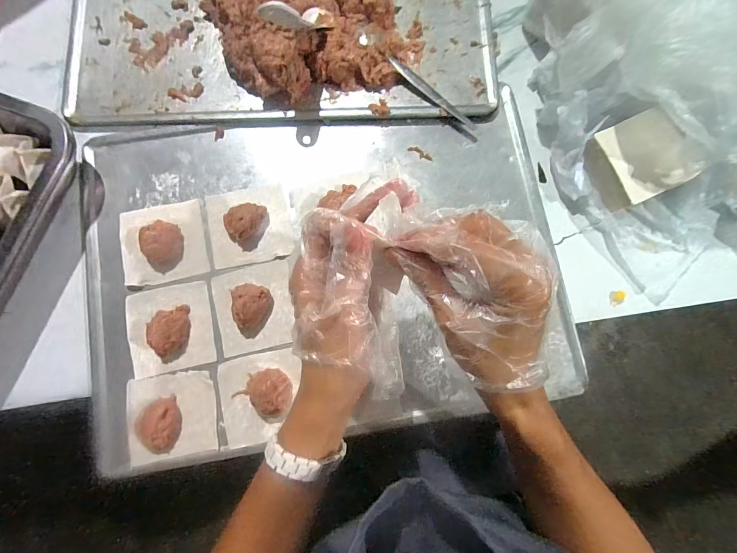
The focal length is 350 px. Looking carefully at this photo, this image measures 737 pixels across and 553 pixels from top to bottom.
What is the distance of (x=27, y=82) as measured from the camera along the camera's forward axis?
0.368 metres

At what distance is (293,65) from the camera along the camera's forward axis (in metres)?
0.340

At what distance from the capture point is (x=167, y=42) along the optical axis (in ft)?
1.243

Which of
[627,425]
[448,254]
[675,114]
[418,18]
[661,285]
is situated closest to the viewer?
[448,254]

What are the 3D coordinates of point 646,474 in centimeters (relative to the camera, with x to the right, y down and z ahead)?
(79.4, 56.6, 100.4)

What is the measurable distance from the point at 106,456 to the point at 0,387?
0.408ft

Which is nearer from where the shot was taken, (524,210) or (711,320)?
(524,210)

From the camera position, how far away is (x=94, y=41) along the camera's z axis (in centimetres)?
37.3

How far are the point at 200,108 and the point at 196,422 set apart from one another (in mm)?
313

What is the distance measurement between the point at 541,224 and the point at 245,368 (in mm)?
323

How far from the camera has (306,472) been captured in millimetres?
228

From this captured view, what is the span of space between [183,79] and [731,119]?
50.5 cm

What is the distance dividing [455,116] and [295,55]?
16.9 centimetres

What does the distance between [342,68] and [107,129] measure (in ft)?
0.816

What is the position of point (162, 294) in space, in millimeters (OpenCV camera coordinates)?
(-201, 18, 343)

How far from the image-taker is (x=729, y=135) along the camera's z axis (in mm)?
292

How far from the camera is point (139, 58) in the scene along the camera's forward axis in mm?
373

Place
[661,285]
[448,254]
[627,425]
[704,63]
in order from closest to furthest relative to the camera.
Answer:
[448,254], [704,63], [661,285], [627,425]

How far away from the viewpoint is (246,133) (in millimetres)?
363

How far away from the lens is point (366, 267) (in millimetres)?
204

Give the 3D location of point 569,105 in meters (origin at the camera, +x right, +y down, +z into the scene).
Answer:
(0.191, -0.162, 0.333)

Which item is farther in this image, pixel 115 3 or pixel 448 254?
pixel 115 3
